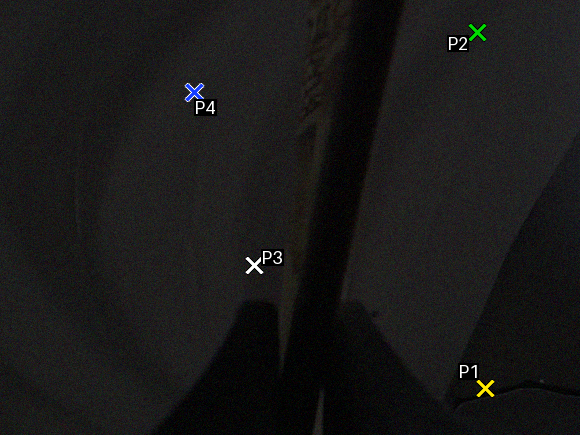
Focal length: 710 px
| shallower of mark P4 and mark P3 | mark P4 |
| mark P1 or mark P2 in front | mark P2 |
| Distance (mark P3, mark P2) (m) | 0.71 |
